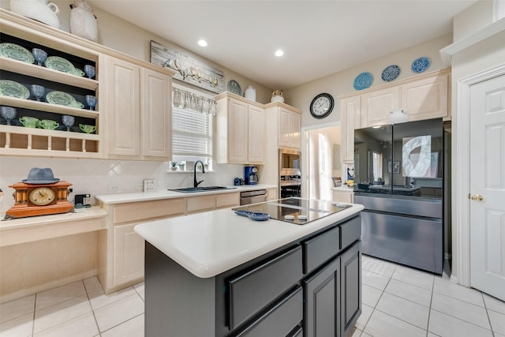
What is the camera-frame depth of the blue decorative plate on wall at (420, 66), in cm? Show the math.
Opposite edges: (411, 64), (430, 64)
Real size across the line of sight ≈ 29.2 cm
Apparent size = 430 − 411 = 19 px
Focal length ≈ 210 px
Distance = focal length × real size / apparent size = 210 × 29.2 / 19 = 322.7 cm
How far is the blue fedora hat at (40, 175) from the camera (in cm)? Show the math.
Opposite edges: (22, 180), (59, 180)
Real size across the line of sight ≈ 33.3 cm
Apparent size = 59 − 22 = 37 px
Distance = focal length × real size / apparent size = 210 × 33.3 / 37 = 189.0 cm
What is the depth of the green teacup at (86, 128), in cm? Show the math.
Opposite edges: (79, 128), (95, 129)
Real size across the line of sight ≈ 17.8 cm
Apparent size = √((95 − 79)² + (129 − 128)²) = 16 px
Distance = focal length × real size / apparent size = 210 × 17.8 / 16 = 233.6 cm
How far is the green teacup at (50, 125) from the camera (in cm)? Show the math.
Opposite edges: (38, 123), (59, 125)
Real size across the line of sight ≈ 20.4 cm
Apparent size = √((59 − 38)² + (125 − 123)²) = 21 px
Distance = focal length × real size / apparent size = 210 × 20.4 / 21 = 204.0 cm
